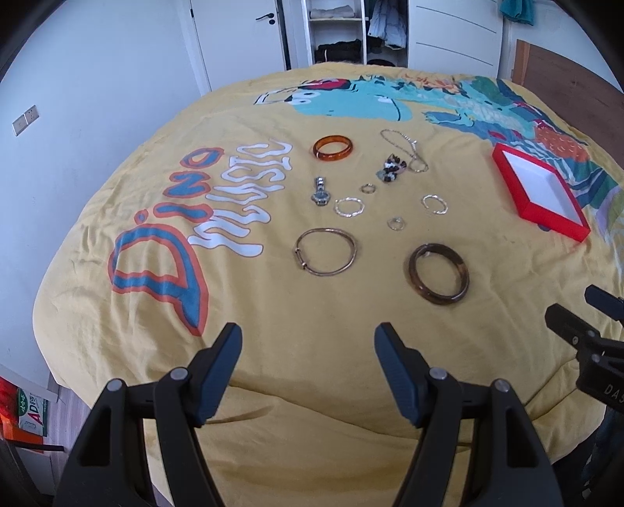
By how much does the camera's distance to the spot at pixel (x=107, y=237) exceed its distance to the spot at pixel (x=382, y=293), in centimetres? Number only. 9.6
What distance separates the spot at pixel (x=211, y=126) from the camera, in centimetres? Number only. 54.1
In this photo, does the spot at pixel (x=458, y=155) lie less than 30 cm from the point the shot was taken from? No.
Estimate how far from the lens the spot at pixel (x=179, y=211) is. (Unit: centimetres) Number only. 32.0
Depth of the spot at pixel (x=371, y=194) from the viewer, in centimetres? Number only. 32.2
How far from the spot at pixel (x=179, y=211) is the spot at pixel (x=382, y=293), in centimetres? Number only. 30.3
